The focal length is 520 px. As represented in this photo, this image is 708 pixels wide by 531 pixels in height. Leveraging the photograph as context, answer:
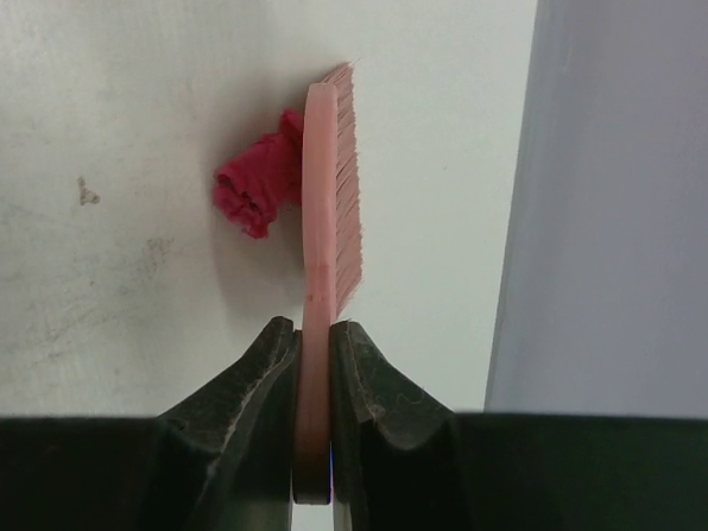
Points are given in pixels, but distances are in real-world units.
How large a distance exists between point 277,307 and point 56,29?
0.156 meters

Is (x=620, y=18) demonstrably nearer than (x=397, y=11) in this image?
No

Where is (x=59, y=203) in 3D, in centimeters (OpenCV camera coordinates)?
(-10.9, -2.3, 18.4)

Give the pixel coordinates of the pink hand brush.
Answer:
(332, 195)

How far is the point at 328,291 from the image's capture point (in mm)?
137

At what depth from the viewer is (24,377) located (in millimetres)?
196

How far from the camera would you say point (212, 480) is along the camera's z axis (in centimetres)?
4.5

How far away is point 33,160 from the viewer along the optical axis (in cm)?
17.4

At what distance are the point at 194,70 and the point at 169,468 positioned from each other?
19.3 centimetres

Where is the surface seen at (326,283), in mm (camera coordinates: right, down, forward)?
(-8, 5, 138)

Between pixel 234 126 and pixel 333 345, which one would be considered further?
pixel 234 126

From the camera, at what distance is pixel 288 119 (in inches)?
8.66

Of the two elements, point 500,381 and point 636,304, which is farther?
point 500,381

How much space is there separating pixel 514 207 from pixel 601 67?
0.344ft

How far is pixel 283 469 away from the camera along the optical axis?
97 mm

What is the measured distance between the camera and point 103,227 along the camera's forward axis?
7.76 inches

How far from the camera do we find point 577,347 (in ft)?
1.326

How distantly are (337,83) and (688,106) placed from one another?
0.210 m

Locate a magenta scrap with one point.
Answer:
[253, 185]
